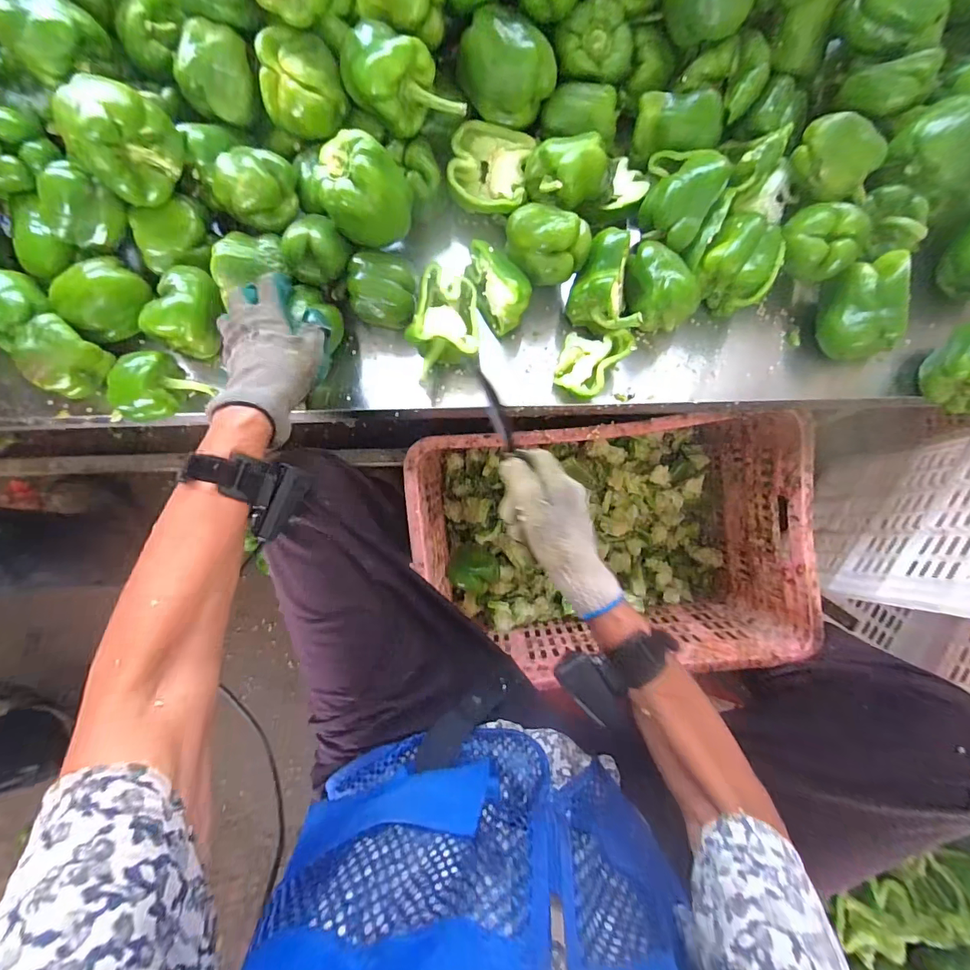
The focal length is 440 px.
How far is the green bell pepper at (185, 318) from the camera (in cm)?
47.5
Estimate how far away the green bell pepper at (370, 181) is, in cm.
44.2
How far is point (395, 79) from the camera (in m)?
0.399
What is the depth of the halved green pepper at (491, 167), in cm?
49.7
